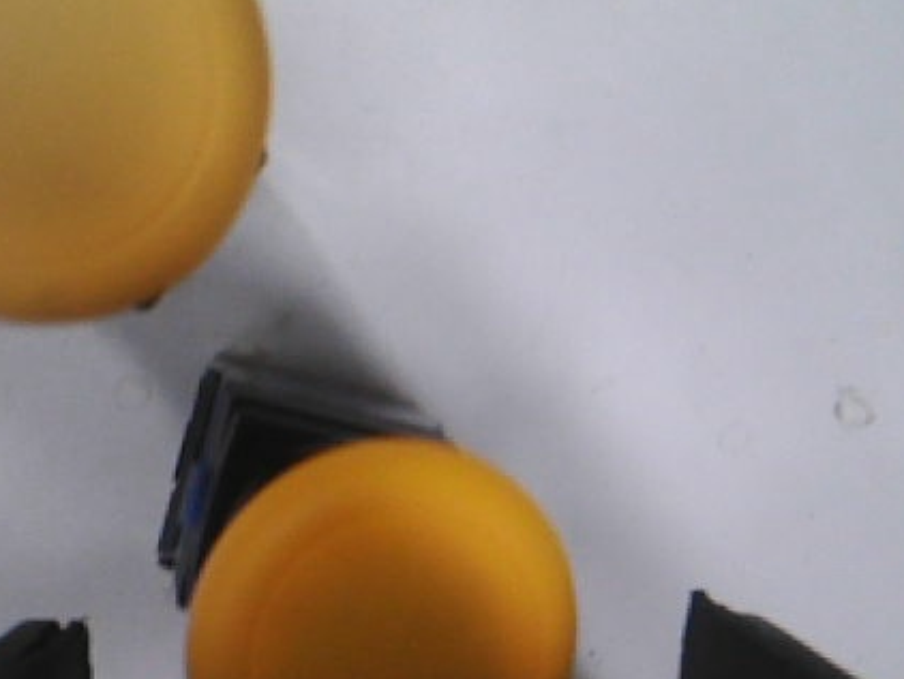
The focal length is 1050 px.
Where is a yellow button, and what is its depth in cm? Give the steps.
Location: (382, 643)
Opposite edges: (189, 637), (575, 637)
Span in pixels = 575 - 189 = 386 px
True span ~ 3.8 cm
Depth = focal length * true span / span in pixels = 1050 * 3.8 / 386 = 10.3 cm
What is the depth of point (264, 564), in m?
0.096
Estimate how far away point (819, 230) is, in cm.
18.5
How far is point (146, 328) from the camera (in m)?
0.162
